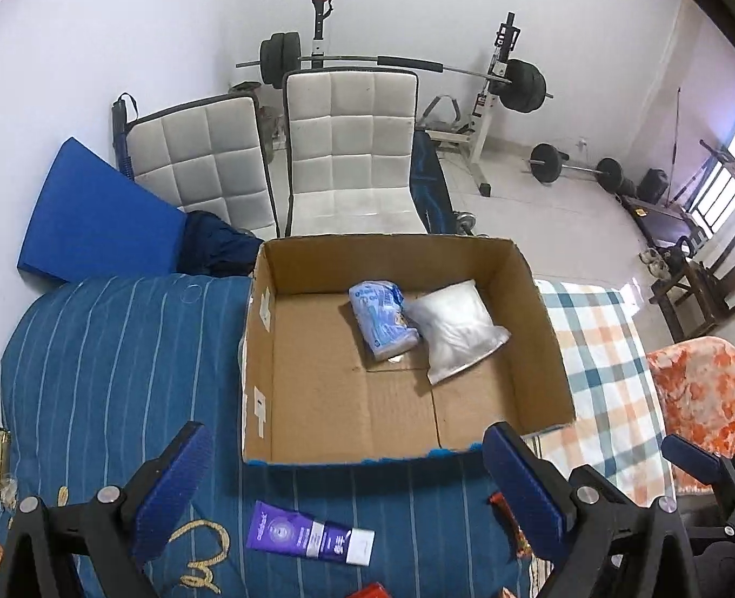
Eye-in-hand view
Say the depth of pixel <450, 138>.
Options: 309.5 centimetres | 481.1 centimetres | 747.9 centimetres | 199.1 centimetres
199.1 centimetres

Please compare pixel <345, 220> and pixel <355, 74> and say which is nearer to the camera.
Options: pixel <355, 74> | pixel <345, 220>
pixel <355, 74>

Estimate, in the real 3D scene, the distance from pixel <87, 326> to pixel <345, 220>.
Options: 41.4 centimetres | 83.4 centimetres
83.4 centimetres

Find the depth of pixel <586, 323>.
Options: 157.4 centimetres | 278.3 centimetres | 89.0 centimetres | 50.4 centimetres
50.4 centimetres

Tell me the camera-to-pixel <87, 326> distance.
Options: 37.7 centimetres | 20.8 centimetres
37.7 centimetres

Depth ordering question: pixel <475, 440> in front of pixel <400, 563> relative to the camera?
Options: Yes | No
No

